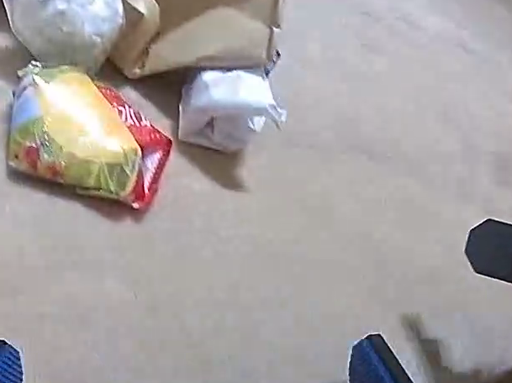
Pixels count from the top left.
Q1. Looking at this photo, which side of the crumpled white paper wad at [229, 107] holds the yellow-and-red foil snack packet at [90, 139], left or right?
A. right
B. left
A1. B

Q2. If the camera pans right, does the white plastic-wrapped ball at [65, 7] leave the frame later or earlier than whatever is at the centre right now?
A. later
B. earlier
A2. B

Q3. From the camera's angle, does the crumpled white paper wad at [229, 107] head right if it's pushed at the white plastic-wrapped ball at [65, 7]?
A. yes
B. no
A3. B

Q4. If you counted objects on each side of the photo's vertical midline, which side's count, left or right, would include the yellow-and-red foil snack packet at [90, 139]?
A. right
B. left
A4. B

